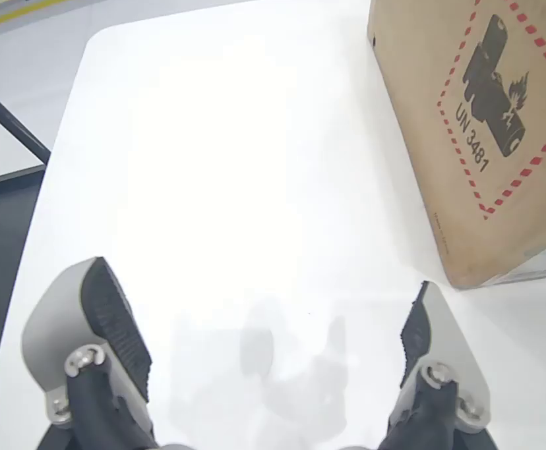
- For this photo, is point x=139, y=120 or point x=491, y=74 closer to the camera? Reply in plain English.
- For point x=139, y=120 versus point x=491, y=74, closer to the camera is point x=491, y=74.
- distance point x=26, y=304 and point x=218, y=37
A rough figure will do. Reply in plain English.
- The straight-line distance between point x=26, y=304 and point x=218, y=37 is 36cm.
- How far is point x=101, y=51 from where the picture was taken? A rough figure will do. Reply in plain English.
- The camera depth at point x=101, y=51 is 41cm.
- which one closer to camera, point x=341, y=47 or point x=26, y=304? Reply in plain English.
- Comparing how far point x=341, y=47 and point x=26, y=304 are from the camera, the nearer is point x=26, y=304.
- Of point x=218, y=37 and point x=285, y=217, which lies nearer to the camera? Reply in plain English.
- Point x=218, y=37 and point x=285, y=217 differ in depth, and the closer of them is point x=285, y=217.
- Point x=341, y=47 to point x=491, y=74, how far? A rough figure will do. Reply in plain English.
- Taking depth into account, point x=341, y=47 and point x=491, y=74 are 24cm apart.
